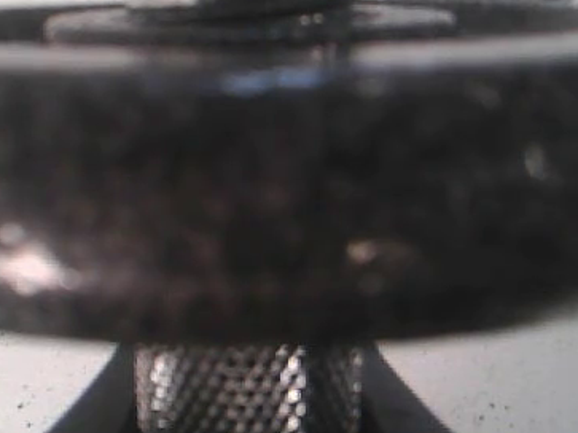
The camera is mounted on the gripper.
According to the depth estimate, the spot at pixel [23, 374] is 191 mm from the camera.
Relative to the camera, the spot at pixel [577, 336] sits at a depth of 185 mm.
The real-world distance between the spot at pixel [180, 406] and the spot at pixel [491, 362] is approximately 125 mm.
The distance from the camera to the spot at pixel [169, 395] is 74 mm.
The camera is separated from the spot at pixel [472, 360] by 185 mm.
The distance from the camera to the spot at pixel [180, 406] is 74 mm.
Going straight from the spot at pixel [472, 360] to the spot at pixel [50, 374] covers 100 mm.
